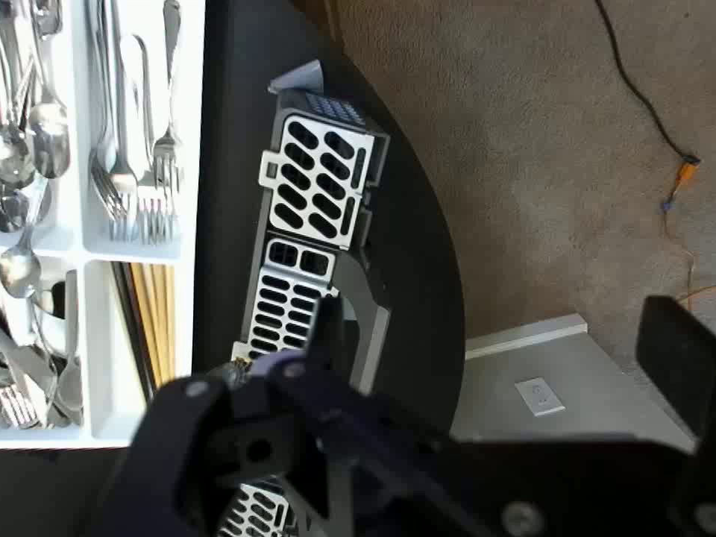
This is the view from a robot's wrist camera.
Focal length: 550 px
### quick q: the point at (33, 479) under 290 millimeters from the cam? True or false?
false

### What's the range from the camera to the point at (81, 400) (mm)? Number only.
589

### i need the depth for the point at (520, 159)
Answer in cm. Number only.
136.5

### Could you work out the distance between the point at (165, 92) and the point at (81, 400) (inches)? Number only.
13.0

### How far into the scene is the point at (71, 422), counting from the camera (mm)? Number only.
602

